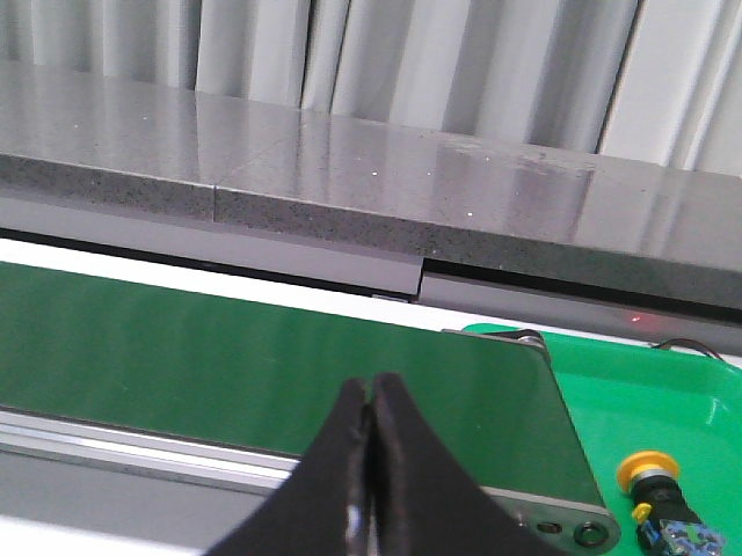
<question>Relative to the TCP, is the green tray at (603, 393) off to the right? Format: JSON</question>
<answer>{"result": true}</answer>
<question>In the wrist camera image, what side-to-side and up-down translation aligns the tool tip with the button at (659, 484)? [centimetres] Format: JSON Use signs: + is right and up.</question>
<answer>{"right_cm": 17.2, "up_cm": -17.5}</answer>
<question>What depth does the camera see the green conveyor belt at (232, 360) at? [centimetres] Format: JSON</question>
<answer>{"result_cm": 34.5}</answer>
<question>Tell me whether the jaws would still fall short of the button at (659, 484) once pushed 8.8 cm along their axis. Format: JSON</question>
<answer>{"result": true}</answer>
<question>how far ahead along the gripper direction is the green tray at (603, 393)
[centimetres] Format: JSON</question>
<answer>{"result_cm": 32.5}</answer>
